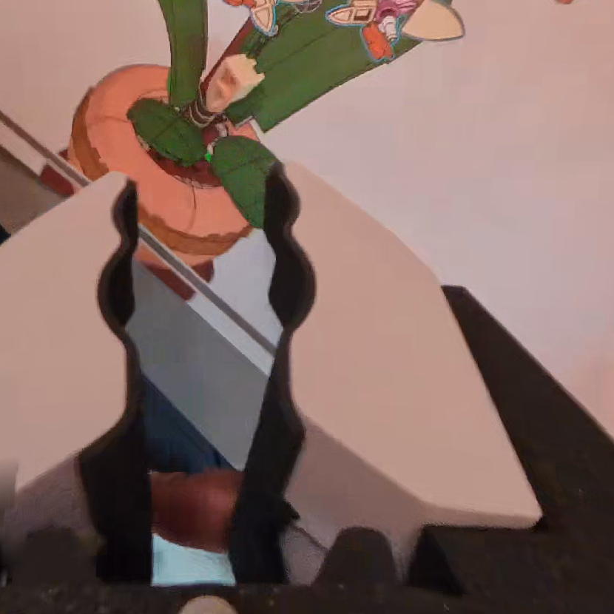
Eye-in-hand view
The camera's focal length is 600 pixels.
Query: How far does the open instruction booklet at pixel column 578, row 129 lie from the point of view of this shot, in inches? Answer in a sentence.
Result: The open instruction booklet at pixel column 578, row 129 has a depth from the camera of 5.6 in.
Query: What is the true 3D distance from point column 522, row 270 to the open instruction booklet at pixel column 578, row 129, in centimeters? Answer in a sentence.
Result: Point column 522, row 270 and the open instruction booklet at pixel column 578, row 129 sit about 3.4 cm from each other.
